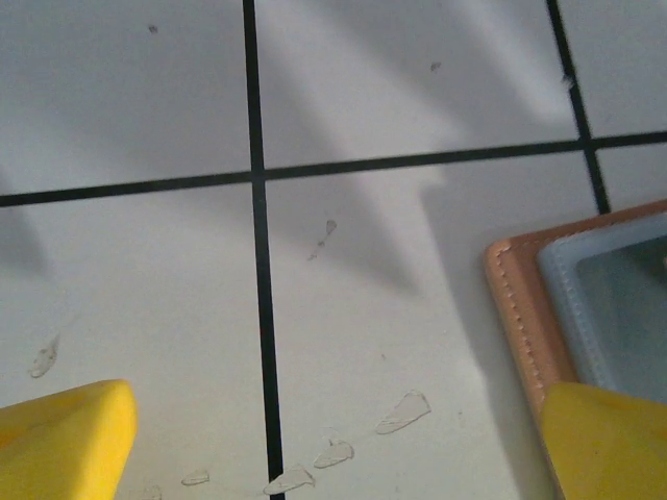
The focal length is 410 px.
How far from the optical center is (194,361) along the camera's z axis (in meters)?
0.112

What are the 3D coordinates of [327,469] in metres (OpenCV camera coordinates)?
(-0.001, 0.056, 0.105)

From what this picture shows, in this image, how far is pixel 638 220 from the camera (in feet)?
0.363

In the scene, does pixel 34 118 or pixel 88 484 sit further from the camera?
pixel 34 118

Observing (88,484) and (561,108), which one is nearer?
(88,484)

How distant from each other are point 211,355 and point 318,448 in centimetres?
3.8

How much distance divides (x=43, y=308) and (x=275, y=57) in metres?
0.103

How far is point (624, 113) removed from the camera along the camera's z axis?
4.91 inches

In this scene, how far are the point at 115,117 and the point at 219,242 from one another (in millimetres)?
54

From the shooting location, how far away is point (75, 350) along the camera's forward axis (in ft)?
0.372

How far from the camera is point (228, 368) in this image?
0.366 feet

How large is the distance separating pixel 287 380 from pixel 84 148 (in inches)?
3.72

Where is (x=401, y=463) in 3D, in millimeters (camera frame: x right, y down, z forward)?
(18, 54, 105)

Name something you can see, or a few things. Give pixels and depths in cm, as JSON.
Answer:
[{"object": "table", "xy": [365, 313], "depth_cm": 11.4}]

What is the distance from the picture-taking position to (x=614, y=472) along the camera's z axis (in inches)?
2.83

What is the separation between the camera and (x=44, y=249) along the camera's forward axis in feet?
0.394

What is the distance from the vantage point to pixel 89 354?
113mm

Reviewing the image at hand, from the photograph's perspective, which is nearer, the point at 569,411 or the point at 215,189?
the point at 569,411
